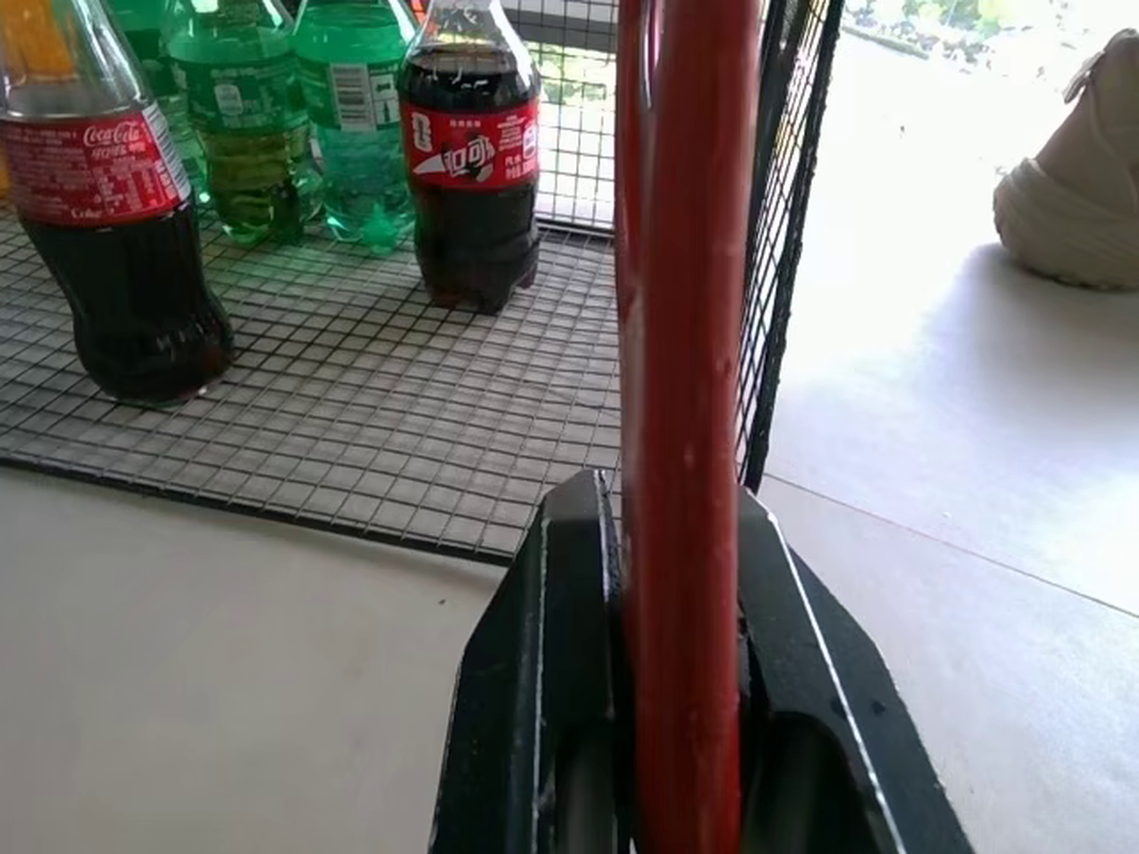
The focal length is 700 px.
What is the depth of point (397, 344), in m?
0.319
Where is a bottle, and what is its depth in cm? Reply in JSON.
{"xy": [468, 75], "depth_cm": 27.4}
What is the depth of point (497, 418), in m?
0.284
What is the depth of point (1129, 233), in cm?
37.7
